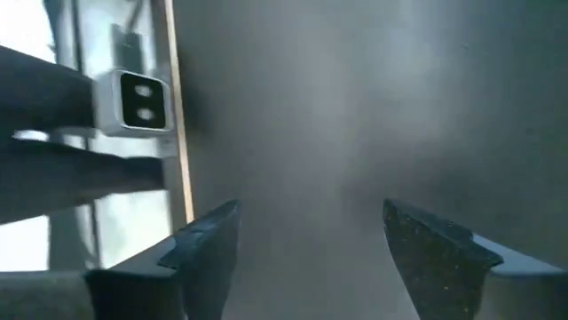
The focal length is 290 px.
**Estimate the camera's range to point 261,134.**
216 mm

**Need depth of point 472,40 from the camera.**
158 mm

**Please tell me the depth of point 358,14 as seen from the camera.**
185 mm

